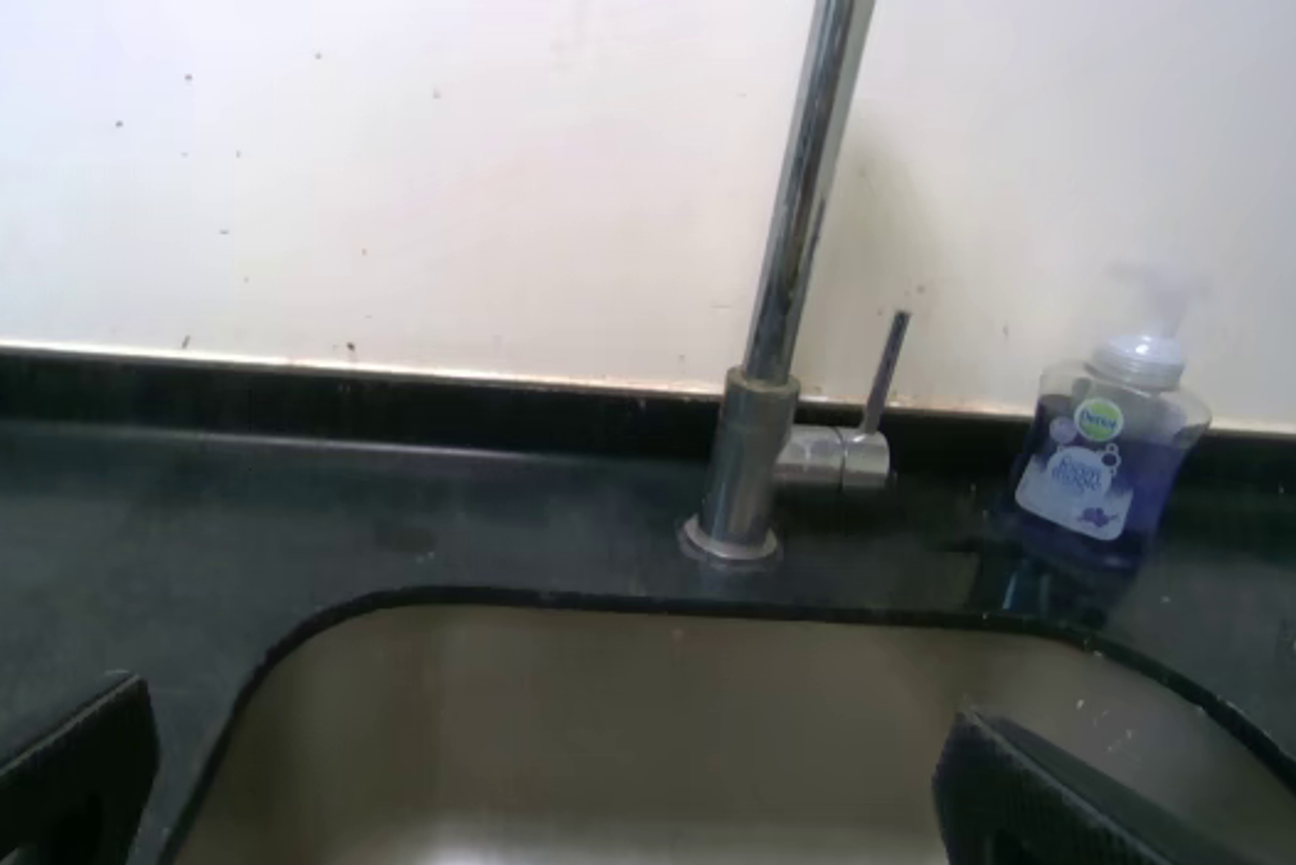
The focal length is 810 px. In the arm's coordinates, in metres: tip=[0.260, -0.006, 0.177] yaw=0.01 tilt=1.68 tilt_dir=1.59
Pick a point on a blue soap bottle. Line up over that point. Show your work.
Blue soap bottle: at (1105, 444)
Spot straight below the gripper: below the picture
Gap right in the picture ≈ 0.281 m
Gap up in the picture ≈ 0.328 m
Picture right, in the arm's axes = (cos(yaw), sin(yaw)) = (cos(0.01), sin(0.01)) = (1.000, 0.010)
Picture up, in the arm's axes = (-sin(yaw), cos(yaw)) = (-0.010, 1.000)
Move = gap right × picture right + gap up × picture up = 0.281 × (1.000, 0.010) + 0.328 × (-0.010, 1.000) = (0.278, 0.331) m
New position = tip + move = (0.260, -0.006) + (0.278, 0.331) = (0.538, 0.325) m
Distance to move = √(0.278² + 0.331²) = 0.432 m
Already lined up (within 0.02 m)? 0.432 ≥ 0.02, so no
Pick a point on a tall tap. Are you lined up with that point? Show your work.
Tall tap: at (784, 294)
Spot straight below the gripper: below the picture
Gap right in the picture ≈ 0.089 m
Gap up in the picture ≈ 0.295 m
Picture right, in the arm's axes = (cos(yaw), sin(yaw)) = (cos(0.01), sin(0.01)) = (1.000, 0.010)
Picture up, in the arm's axes = (-sin(yaw), cos(yaw)) = (-0.010, 1.000)
Move = gap right × picture right + gap up × picture up = 0.089 × (1.000, 0.010) + 0.295 × (-0.010, 1.000) = (0.086, 0.296) m
New position = tip + move = (0.260, -0.006) + (0.086, 0.296) = (0.346, 0.290) m
Distance to move = √(0.086² + 0.296²) = 0.308 m
Lined up (within 0.02 m)? 0.308 ≥ 0.02, so no
